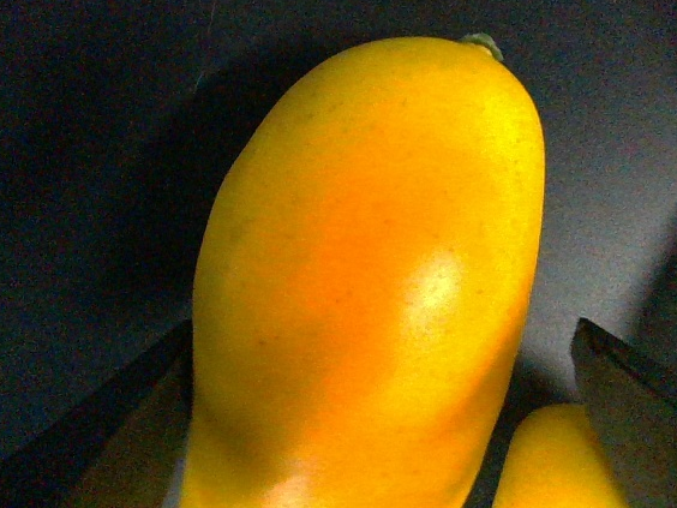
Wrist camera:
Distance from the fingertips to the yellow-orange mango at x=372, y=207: 42 millimeters.
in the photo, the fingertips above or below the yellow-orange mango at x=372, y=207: Below.
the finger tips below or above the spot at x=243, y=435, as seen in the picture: Above.
